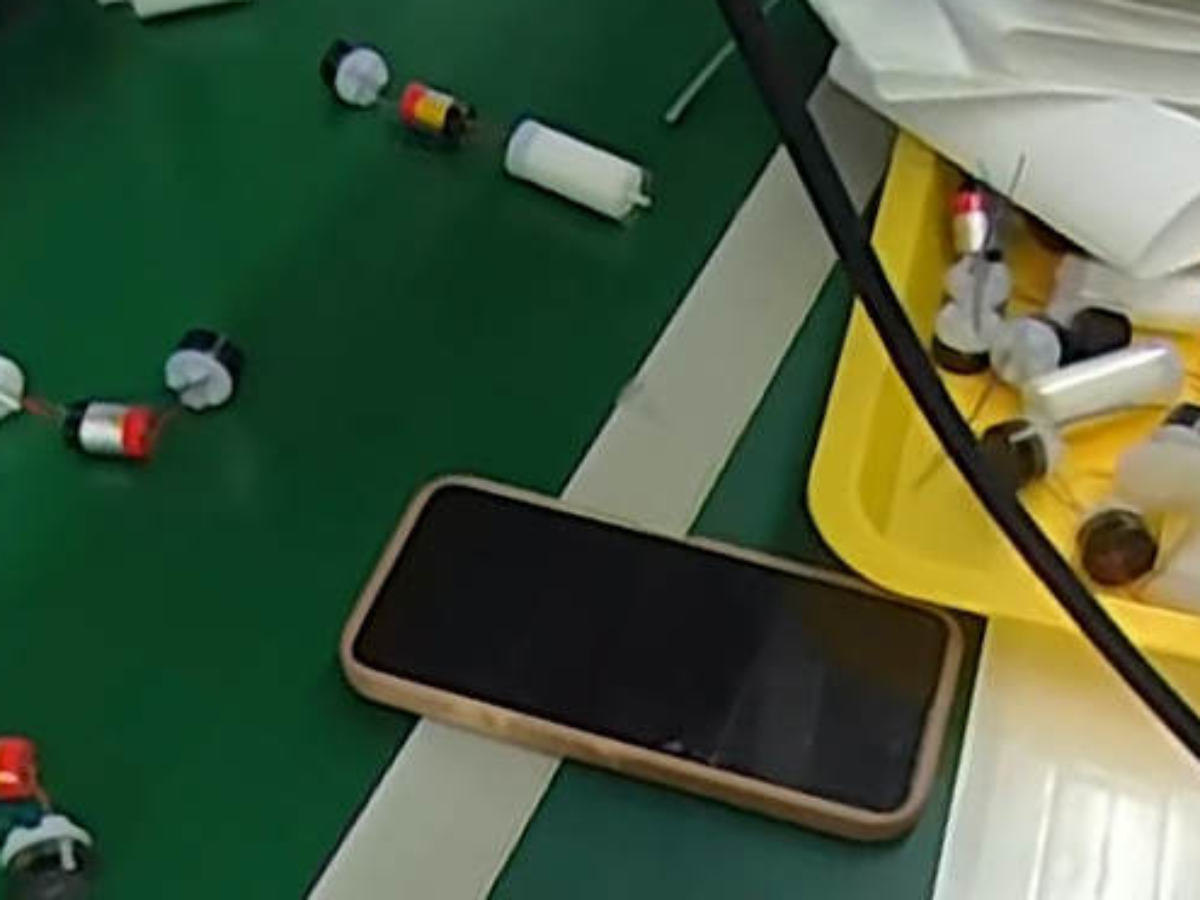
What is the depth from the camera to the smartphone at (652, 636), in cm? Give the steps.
Edges: (371, 573), (944, 735)
True size parallel to the image plane ≈ 16.5 cm
Size in the image = √((944 - 371)² + (735 - 573)²) = 595 px
Focal length ≈ 1630 px
Distance = focal length · true size / size in the image = 1630 · 16.5 / 595 = 45.2 cm
